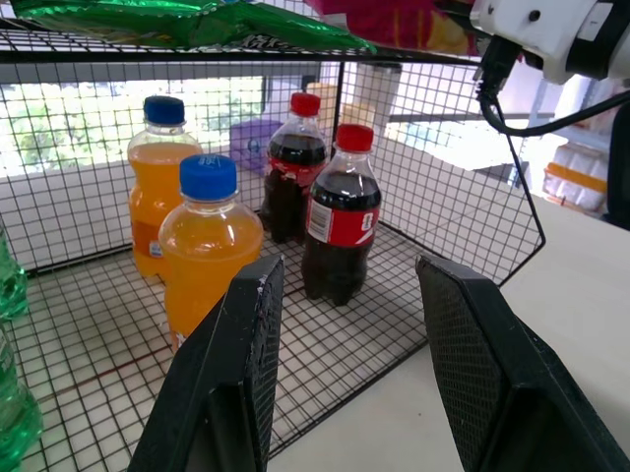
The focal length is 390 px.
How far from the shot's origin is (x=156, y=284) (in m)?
0.347

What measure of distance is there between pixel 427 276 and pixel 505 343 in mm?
34

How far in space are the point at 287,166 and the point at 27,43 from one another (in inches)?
9.53

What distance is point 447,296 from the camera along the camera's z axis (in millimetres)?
83

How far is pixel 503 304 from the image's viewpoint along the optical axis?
2.84 inches

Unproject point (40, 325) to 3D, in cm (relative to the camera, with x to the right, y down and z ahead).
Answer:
(-21.3, 6.9, 29.7)

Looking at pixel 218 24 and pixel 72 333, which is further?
pixel 72 333

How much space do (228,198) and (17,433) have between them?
16.5cm

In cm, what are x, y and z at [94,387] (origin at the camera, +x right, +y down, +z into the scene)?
(-14.8, 10.1, 25.6)

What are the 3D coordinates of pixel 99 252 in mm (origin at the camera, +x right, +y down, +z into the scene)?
(-210, 15, 376)

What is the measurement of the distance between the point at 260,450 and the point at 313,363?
0.753 feet

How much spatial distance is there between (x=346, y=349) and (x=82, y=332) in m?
0.203

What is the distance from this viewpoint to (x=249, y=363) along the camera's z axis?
0.062m

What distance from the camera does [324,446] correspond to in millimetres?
233

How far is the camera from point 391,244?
1.465 feet

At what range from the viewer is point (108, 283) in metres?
0.342

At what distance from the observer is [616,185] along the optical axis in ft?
3.527

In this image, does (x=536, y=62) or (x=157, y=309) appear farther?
(x=157, y=309)

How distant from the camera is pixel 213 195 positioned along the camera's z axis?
0.205 metres

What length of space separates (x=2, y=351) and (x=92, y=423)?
0.081 meters

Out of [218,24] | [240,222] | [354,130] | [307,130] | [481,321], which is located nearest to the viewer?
[481,321]

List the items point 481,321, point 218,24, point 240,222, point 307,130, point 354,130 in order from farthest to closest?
point 307,130
point 354,130
point 240,222
point 218,24
point 481,321

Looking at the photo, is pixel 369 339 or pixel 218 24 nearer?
pixel 218 24
